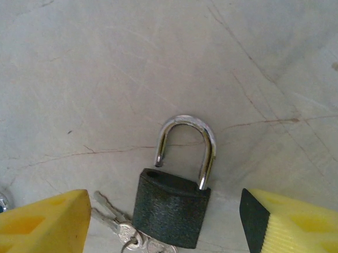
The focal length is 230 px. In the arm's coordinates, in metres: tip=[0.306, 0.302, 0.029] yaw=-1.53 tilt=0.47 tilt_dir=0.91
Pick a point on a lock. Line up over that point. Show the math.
Lock: at (170, 206)
Spot straight below the gripper: (166, 199)
Offset right in the image ~ 0.002 m
Offset up in the image ~ -0.003 m
Image right, in the arm's axes = (cos(yaw), sin(yaw)) = (cos(-1.53), sin(-1.53)) = (0.041, -0.999)
Image up, in the arm's axes = (-sin(yaw), cos(yaw)) = (0.999, 0.041)
Move = offset right * image right + offset up * image up = 0.002 * (0.041, -0.999) + (-0.003) * (0.999, 0.041) = (-0.003, -0.002) m
Target = tip + move = (0.306, 0.302) + (-0.003, -0.002) = (0.303, 0.300) m
Length of the move = sqrt((-0.003)**2 + (-0.002)**2) = 0.004 m
Lined up before moving (within 0.02 m)? 0.004 < 0.02, so yes
